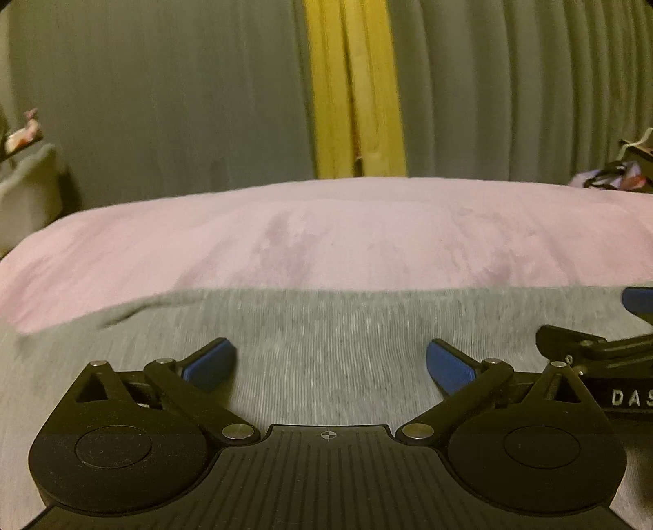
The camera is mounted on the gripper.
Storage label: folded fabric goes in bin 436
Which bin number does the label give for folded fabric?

The label says folded fabric goes in bin 436.

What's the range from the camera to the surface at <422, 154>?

103 cm.

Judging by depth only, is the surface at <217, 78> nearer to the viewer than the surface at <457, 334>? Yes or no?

No.

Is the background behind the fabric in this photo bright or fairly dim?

Fairly dim

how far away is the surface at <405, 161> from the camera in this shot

100 cm.

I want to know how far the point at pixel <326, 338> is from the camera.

15 cm.

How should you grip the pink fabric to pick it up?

Pinch a fold gently and lift slowly

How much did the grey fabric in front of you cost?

I can't tell the price of the grey fabric from a photo.

